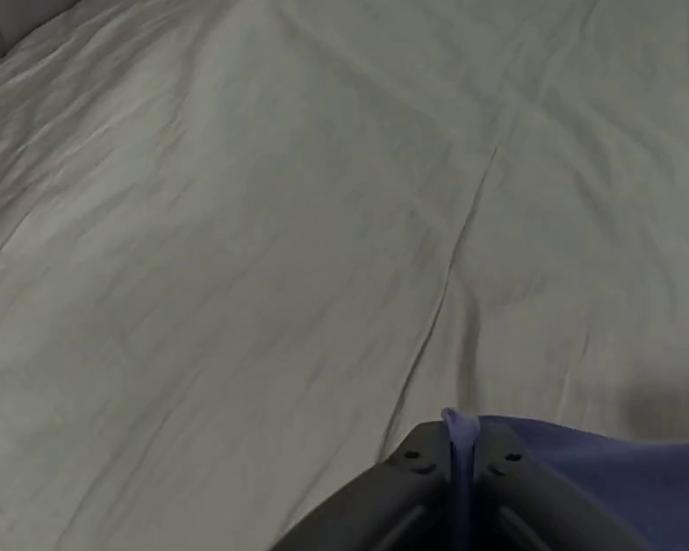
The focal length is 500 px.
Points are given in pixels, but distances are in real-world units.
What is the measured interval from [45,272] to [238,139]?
0.172m

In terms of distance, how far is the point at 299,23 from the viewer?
0.474 meters

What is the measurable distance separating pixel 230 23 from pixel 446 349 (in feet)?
1.332

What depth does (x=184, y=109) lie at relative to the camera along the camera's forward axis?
0.395 m

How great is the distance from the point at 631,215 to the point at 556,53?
230 mm

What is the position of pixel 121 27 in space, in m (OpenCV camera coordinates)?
(-0.261, -0.258, 0.481)

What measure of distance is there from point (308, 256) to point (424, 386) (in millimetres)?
107

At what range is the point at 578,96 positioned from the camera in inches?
16.08

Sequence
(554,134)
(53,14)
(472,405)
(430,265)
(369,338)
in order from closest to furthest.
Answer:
(472,405) → (369,338) → (430,265) → (554,134) → (53,14)

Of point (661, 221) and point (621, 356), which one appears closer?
point (621, 356)

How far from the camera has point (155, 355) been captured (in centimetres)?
27.6

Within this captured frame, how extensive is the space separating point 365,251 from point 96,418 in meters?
0.189

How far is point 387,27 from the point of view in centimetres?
47.1

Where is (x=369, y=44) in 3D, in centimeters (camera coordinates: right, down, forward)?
(1.8, -22.3, 45.0)

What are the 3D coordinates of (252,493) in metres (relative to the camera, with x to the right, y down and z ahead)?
(-0.049, 0.107, 0.234)

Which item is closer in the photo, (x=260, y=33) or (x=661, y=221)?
(x=661, y=221)

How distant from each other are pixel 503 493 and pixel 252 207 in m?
0.281

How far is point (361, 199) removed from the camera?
336 mm

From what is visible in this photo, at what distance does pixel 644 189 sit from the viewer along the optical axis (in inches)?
13.41

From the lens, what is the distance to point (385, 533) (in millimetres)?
75

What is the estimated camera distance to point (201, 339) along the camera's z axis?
0.925 feet

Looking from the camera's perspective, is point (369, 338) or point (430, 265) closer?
point (369, 338)

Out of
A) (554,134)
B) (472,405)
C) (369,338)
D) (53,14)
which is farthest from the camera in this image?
(53,14)
